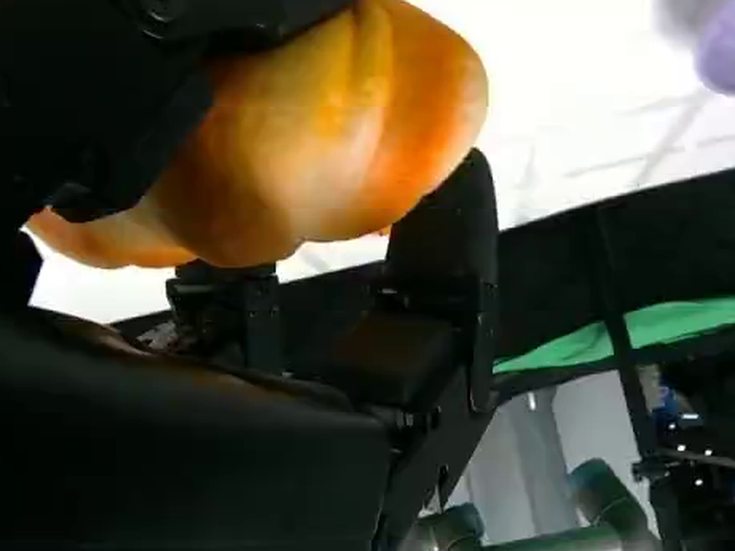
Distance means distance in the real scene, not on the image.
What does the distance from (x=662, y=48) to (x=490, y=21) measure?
0.095 metres

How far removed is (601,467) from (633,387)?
671 millimetres

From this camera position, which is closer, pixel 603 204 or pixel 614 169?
pixel 614 169

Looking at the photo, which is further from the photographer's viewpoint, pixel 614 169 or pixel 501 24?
pixel 614 169

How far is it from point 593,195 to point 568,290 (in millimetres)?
286

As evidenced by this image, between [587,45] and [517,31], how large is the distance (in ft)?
0.131

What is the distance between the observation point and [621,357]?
731mm

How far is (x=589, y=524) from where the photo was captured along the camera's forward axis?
124.0cm

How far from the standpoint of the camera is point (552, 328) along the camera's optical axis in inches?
29.33

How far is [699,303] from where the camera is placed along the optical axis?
739 millimetres

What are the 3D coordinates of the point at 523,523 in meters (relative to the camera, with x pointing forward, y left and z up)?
(1.574, -0.397, -0.631)

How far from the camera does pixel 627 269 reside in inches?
29.32

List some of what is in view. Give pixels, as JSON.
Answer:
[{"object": "roll", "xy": [303, 129]}]

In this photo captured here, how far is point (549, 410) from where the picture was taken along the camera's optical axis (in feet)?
5.342

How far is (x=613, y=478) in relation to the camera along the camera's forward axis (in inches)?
50.76

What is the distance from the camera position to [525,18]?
0.232 metres

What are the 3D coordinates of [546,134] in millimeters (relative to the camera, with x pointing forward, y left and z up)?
(349, -101, 80)
